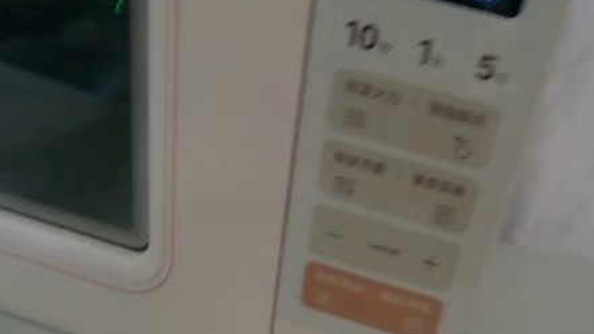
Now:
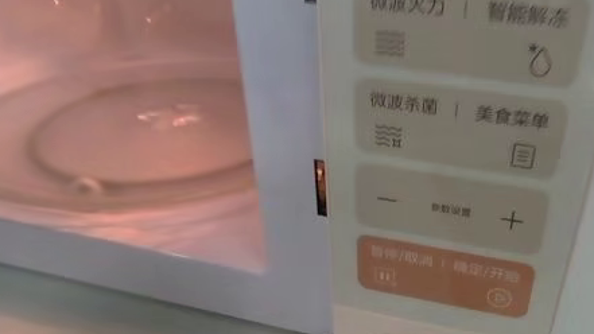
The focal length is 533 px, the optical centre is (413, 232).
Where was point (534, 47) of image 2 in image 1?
[459, 138]
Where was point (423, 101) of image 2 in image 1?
[375, 164]
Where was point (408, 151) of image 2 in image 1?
[358, 199]
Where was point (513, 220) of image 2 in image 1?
[431, 263]
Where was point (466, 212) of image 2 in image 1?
[395, 252]
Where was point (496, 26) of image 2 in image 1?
[434, 118]
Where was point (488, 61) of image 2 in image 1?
[425, 142]
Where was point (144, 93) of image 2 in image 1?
hidden
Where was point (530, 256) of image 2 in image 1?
[441, 293]
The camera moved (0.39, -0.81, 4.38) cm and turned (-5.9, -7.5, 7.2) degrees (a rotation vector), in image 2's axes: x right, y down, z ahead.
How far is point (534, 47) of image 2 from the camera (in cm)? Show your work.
Match in image 1: (459, 138)
Lens distortion: small
Corrected for the turn = (459, 138) rotated by (5.9, 7.5, -7.2) degrees = (516, 68)
Shift in y = 68 − 47 = 21 px
Pixels from centre = 68 − 232 = -164 px
Depth = (focal length × move down − pixels from centre × move ahead) ÷ shift = (533 × (-0.81) − (-164) × 4.38) ÷ 21 = (-431.73 − (-718.32)) ÷ 21 = 286.59 ÷ 21 = 13.6 cm
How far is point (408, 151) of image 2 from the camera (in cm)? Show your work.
Match in image 1: (358, 199)
Lens distortion: small
Corrected for the turn = (358, 199) rotated by (5.9, 7.5, -7.2) degrees = (420, 147)
Shift in x = 420 − 408 = 12 px
Pixels from centre = 420 − 413 = 7 px
Depth = (focal length × move right − pixels from centre × move ahead) ÷ shift = (533 × 0.39 − 7 × 4.38) ÷ 12 = (207.87 − 30.66) ÷ 12 = 177.21 ÷ 12 = 14.8 cm
